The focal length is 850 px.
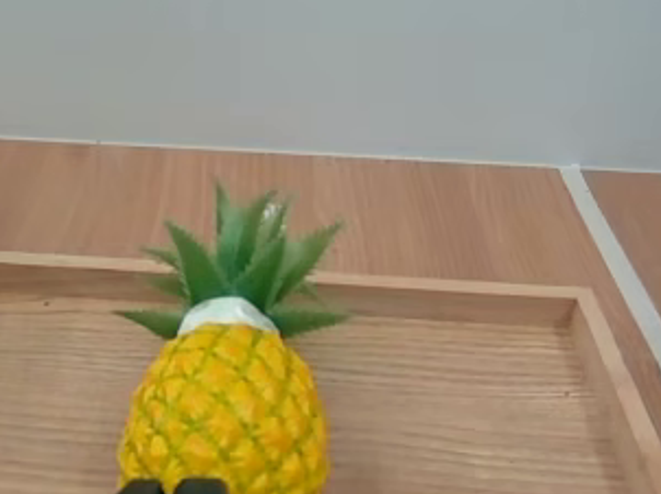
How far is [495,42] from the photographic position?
1.474 ft

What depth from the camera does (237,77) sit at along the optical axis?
0.458m

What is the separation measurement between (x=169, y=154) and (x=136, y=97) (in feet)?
0.118

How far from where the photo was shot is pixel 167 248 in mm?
396

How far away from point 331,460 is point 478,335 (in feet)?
0.302

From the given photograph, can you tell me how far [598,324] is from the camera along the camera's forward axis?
0.332m

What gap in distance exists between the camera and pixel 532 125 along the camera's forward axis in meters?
0.479

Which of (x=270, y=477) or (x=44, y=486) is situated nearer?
(x=270, y=477)

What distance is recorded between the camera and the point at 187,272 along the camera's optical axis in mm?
273

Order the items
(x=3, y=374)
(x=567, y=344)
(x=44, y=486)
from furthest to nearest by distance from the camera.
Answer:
1. (x=567, y=344)
2. (x=3, y=374)
3. (x=44, y=486)

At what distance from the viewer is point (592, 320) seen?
33.4cm

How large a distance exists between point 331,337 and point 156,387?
114 mm

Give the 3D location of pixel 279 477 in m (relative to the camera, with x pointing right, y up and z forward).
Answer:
(-0.013, -0.059, 0.215)

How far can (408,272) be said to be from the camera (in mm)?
393

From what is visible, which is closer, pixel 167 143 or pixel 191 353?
pixel 191 353

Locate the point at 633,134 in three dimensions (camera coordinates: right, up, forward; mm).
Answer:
(166, 62, 483)

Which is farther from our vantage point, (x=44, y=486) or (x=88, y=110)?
(x=88, y=110)

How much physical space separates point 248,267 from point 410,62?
0.714 ft

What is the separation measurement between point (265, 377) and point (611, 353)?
149 mm

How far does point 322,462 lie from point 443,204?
9.58 inches

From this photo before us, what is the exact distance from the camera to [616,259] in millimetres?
416

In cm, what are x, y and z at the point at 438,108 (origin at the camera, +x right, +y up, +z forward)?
(5.8, 7.5, 47.1)

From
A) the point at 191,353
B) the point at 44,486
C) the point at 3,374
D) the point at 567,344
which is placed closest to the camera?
the point at 191,353
